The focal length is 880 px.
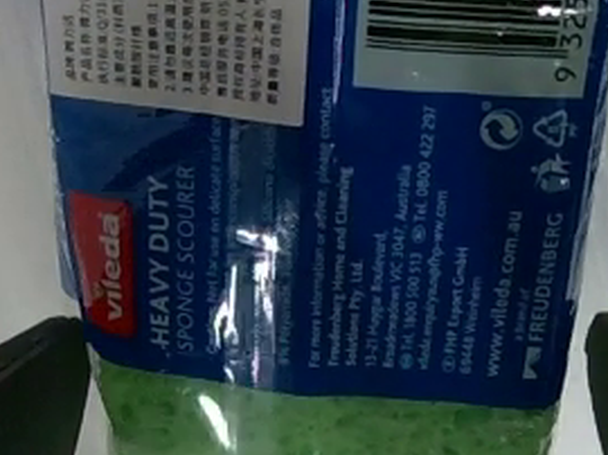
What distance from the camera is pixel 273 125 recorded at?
0.363 feet

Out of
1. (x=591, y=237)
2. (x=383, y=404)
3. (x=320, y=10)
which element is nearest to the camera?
(x=320, y=10)

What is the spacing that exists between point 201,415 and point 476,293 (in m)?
0.04

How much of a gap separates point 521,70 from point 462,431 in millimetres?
53

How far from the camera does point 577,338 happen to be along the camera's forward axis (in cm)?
18.5

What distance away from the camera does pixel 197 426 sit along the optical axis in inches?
5.18

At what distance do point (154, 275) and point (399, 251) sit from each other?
3.4cm

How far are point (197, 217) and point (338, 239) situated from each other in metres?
0.02

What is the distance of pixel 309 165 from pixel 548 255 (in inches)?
1.31

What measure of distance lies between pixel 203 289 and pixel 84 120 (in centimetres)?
2.8

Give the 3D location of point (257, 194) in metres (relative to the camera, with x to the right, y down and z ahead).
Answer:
(-0.006, -0.004, 0.115)

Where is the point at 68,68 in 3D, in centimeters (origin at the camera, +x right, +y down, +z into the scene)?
(-3.0, -2.0, 11.4)

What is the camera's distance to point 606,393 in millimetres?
138

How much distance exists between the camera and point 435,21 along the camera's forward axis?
0.339 feet

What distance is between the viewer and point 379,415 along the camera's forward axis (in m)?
0.13

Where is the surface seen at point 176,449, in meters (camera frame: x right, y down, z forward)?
(-0.019, 0.034, 0.135)

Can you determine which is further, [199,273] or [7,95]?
[7,95]

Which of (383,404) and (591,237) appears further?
(591,237)

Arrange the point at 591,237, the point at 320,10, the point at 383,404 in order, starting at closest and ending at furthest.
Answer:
the point at 320,10 < the point at 383,404 < the point at 591,237

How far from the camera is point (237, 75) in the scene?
10.9 centimetres

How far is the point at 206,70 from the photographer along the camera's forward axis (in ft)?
0.36

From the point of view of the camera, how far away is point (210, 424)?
131 mm
